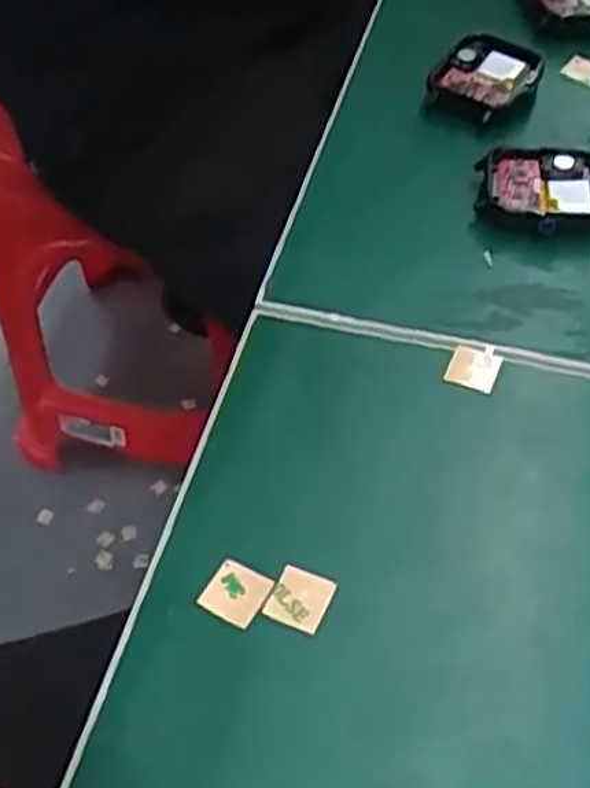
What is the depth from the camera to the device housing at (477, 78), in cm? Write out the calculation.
Edge pixels: (436, 64), (533, 98)
Real span across the line of sight: about 4.0 cm
Span in pixels = sqrt((533 - 436)^2 + (98 - 64)^2) = 103 px
Focal length: about 940 px
Distance from the camera = focal length * real span / span in pixels = 940 * 4.0 / 103 = 36.5 cm
